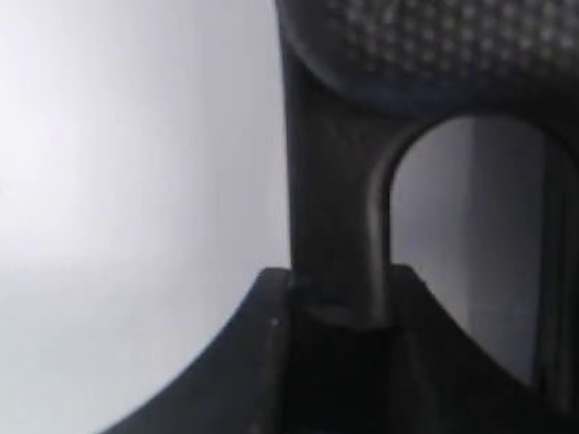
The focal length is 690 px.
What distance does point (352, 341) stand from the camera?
100mm

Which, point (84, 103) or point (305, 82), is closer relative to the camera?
point (305, 82)

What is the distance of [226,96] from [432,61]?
0.070 metres

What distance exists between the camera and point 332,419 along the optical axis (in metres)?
0.106

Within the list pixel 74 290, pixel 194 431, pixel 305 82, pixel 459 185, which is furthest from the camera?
pixel 74 290

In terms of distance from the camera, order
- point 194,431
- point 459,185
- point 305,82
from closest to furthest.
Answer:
1. point 194,431
2. point 305,82
3. point 459,185

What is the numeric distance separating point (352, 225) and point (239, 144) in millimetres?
51

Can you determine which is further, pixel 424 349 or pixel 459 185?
pixel 459 185

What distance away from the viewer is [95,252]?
6.01 inches

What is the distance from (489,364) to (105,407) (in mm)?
104

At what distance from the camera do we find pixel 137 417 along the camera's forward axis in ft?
0.243

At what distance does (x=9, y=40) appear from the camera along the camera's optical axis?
143 mm

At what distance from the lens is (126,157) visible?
0.145 meters

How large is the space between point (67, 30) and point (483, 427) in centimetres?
11.1

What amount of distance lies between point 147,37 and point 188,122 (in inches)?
0.72

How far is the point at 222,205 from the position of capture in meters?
0.145

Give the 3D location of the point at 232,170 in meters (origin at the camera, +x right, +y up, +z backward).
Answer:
(-0.012, 0.010, -0.142)

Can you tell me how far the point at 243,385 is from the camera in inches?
3.16

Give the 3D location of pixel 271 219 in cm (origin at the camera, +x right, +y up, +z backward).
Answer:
(-0.4, -0.1, -14.4)

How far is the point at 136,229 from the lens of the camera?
0.491ft

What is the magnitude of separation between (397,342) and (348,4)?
0.044 meters

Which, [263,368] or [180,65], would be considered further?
[180,65]

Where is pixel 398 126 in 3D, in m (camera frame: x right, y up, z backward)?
(0.015, 0.012, -0.091)
